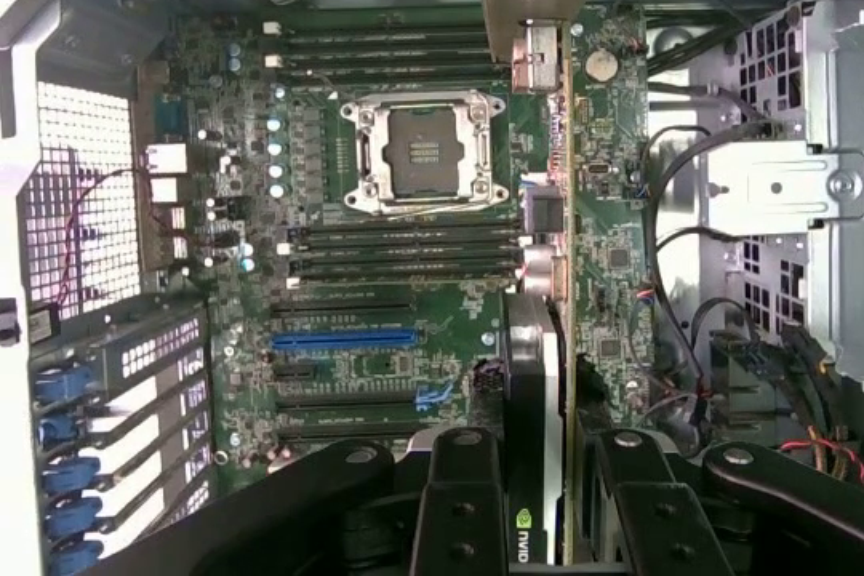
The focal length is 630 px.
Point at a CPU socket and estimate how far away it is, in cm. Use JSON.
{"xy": [421, 140], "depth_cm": 39.6}
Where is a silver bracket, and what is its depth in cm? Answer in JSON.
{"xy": [770, 188], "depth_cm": 32.5}
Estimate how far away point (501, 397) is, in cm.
13.4
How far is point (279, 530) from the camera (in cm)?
8.2
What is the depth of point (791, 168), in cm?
32.5
